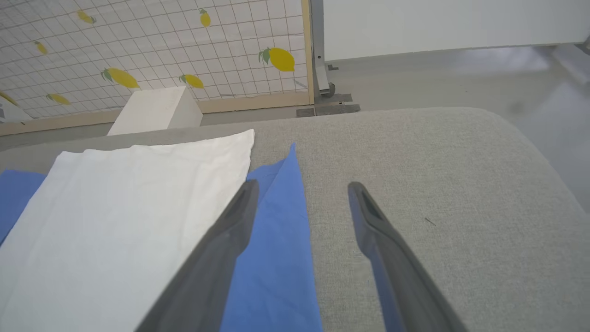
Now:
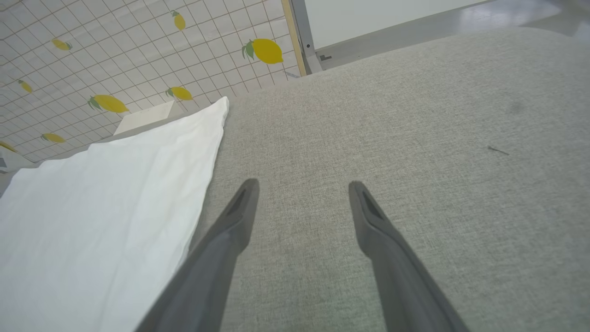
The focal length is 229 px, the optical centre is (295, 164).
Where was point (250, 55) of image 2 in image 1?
[266, 60]
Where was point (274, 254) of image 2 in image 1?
[284, 264]
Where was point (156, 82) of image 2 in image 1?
[172, 67]
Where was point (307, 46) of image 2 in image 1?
[318, 57]
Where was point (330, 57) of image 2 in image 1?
[337, 68]
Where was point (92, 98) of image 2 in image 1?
[106, 70]
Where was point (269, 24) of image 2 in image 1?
[288, 37]
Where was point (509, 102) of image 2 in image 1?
[449, 186]
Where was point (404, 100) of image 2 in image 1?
[383, 167]
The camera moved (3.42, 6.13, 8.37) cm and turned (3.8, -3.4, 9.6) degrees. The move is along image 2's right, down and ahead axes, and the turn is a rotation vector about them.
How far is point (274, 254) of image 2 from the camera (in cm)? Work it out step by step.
Match in image 1: (284, 264)
Lens distortion: small
With the camera's turn undone = (284, 264) rotated by (-3.8, 3.4, -9.6) degrees = (316, 282)
Disparity in x = 316 - 274 = 42 px
Pixels from centre = 316 - 295 = 21 px
Depth = (focal length · move right - pixels from centre · move ahead) / disparity = (229 · 3.42 - 21 · 8.37) / 42 = (783.18 - 175.77) / 42 = 607.41 / 42 = 14.5 cm
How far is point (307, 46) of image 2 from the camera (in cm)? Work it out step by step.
Match in image 1: (318, 57)
Lens distortion: small
With the camera's turn undone = (318, 57) rotated by (-3.8, 3.4, -9.6) degrees = (314, 71)
Disparity in y = 71 - 46 = 25 px
Pixels from centre = 71 - 164 = -93 px
Depth = (focal length · move down - pixels from centre · move ahead) / disparity = (229 · 6.13 - (-93) · 8.37) / 25 = (1403.77 - (-778.41)) / 25 = 2182.18 / 25 = 87.3 cm
